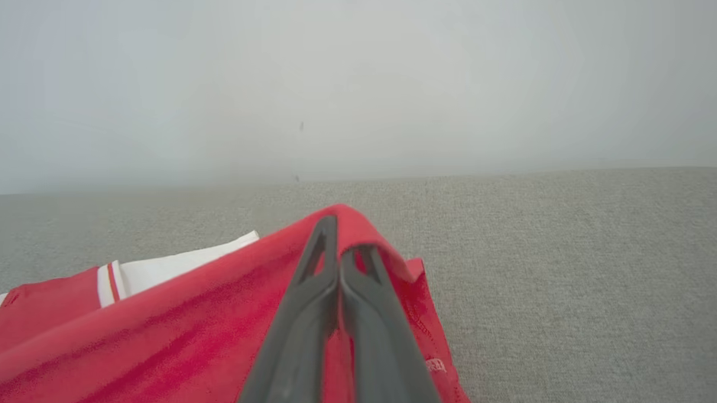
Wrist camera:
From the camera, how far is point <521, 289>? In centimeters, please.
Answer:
24.6 cm.
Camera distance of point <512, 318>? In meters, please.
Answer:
0.229 m.
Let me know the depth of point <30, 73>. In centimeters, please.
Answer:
49.8 cm.
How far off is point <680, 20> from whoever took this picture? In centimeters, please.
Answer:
38.5 cm.
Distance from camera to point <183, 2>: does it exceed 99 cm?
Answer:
No.
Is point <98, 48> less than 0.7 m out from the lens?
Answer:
Yes.
